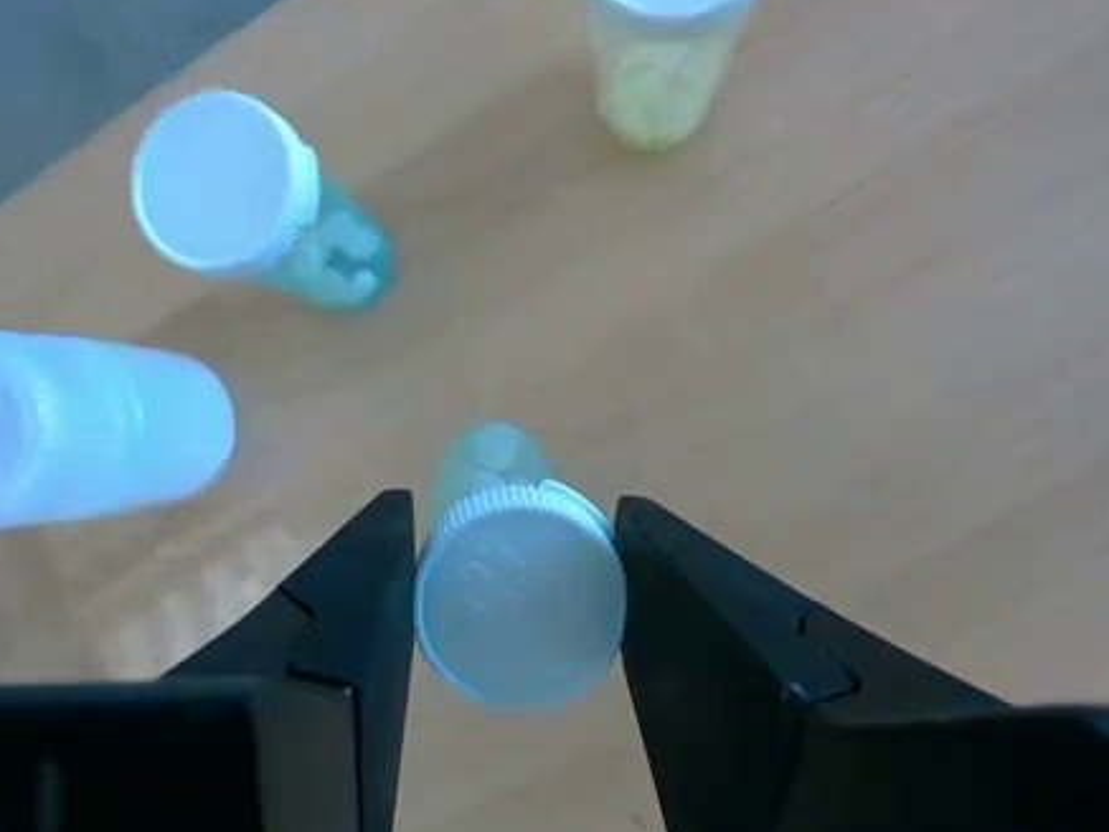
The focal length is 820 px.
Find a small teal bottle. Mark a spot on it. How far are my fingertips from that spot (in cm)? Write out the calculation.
Where the fingertips would meet: at (527, 540), depth: about 11.0 cm
Small teal bottle: at (244, 211), depth: about 11.8 cm
Ahead = object depth - fingertip depth = 11.8 - 11.0 = 0.8 cm
Right of the fingertips: about -4.0 cm
Down from the fingertips: about -4.6 cm
Distance = sqrt(ahead^2 + right^2 + down^2) = sqrt(0.8^2 + (-4.0)^2 + (-4.6)^2) = 6.1 cm
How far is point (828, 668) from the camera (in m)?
0.06
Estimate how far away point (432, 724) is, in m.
0.17
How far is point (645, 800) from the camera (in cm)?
16.5
